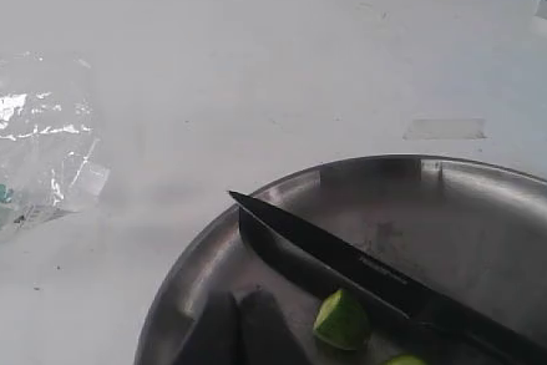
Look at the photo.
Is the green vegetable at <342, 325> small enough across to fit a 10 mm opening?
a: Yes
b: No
b
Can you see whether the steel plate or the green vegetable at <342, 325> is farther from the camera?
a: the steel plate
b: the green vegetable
a
